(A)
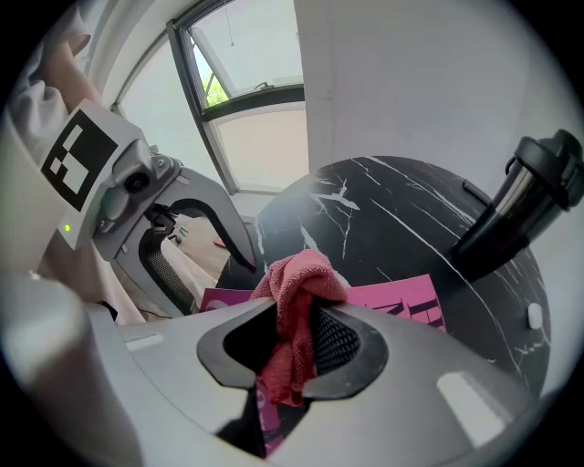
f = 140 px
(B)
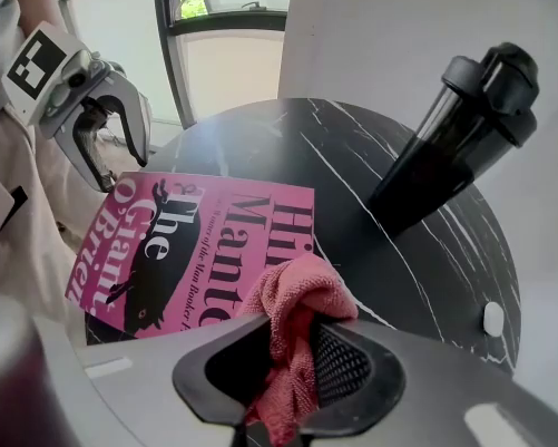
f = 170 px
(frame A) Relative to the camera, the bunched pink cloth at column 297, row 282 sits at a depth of 9.1 centimeters.
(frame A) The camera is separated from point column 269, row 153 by 104.4 centimeters.
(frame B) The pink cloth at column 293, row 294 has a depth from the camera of 8.9 centimeters.
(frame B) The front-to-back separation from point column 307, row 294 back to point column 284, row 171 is 13.4 centimeters.
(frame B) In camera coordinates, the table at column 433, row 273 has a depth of 16.2 centimeters.
